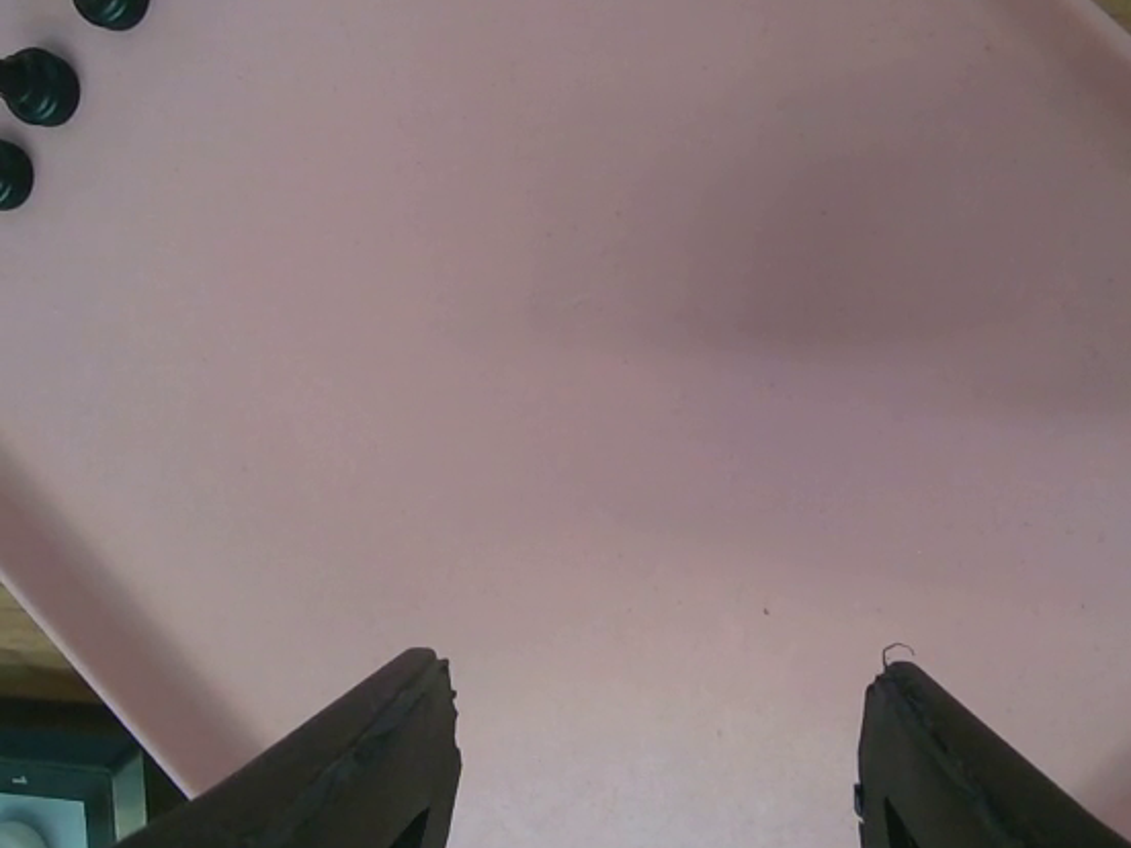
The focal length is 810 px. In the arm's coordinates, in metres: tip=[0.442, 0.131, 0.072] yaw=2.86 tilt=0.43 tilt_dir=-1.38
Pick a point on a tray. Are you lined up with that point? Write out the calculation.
Tray: at (677, 338)
Spot straight below the gripper: (729, 578)
Error right in the image ≈ -0.010 m
Error up in the image ≈ 0.045 m
Image right, in the arm's axes = (cos(yaw), sin(yaw)) = (cos(2.86), sin(2.86)) = (-0.961, 0.278)
Image up, in the arm's axes = (-sin(yaw), cos(yaw)) = (-0.278, -0.961)
Move = error right · image right + error up · image up = -0.010 · (-0.961, 0.278) + 0.045 · (-0.278, -0.961) = (-0.003, -0.046) m
Goal = tip + move = (0.442, 0.131) + (-0.003, -0.046) = (0.439, 0.085) m
Length of the move = √((-0.003)² + (-0.046)²) = 0.046 m
Lined up (within 0.02 m)? 0.046 ≥ 0.02, so no
